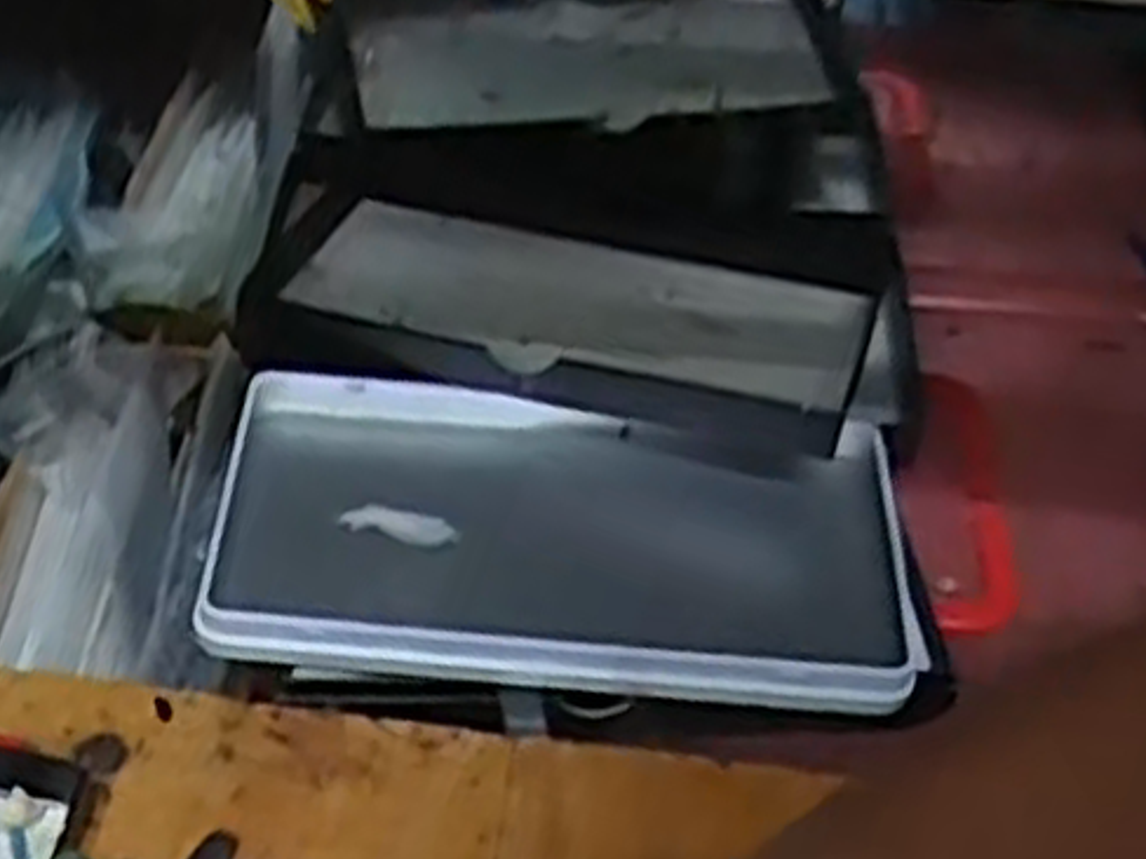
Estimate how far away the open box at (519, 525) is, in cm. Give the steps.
Edge pixels: (197, 584), (937, 644)
Real span ≈ 20.1 cm
Span in the image = √((937 - 197)² + (644 - 584)²) = 742 px
Focal length ≈ 1640 px
Depth = focal length · real span / span in the image = 1640 · 20.1 / 742 = 44.4 cm
